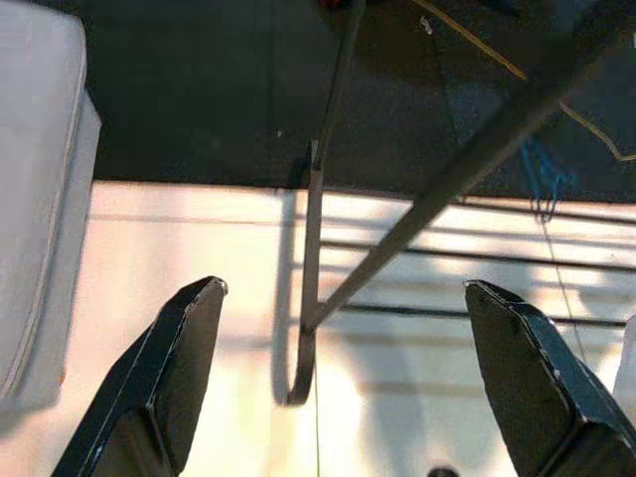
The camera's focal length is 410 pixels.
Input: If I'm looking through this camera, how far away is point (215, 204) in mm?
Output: 773 millimetres
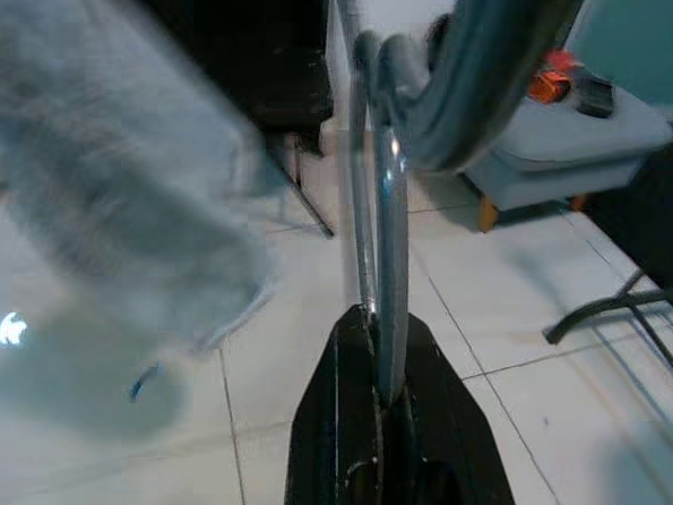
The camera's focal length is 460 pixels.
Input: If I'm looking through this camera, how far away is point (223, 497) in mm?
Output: 803 millimetres
